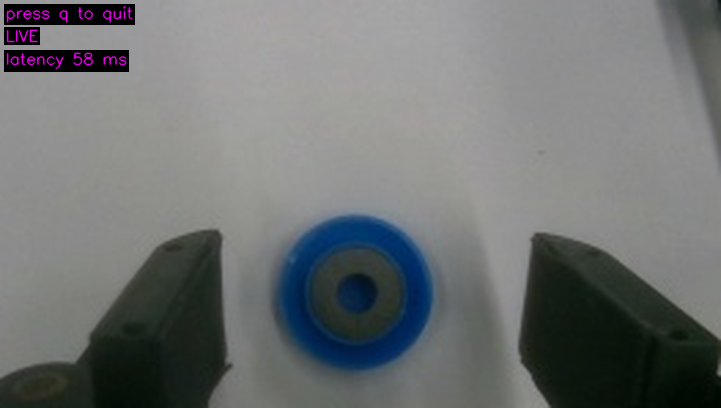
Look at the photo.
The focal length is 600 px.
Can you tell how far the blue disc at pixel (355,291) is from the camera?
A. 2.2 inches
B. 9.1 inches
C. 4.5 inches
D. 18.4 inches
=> C
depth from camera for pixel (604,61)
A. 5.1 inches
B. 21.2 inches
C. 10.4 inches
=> A
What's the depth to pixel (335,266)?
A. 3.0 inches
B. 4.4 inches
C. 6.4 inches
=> B
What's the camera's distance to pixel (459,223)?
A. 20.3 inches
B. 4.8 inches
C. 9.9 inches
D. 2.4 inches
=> B
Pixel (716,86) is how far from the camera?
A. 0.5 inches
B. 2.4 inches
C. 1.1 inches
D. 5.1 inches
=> D
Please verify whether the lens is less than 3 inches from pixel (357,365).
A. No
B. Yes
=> A
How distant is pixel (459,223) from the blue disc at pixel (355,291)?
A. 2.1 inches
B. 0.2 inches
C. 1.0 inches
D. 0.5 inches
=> C
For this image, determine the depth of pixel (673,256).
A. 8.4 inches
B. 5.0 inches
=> B
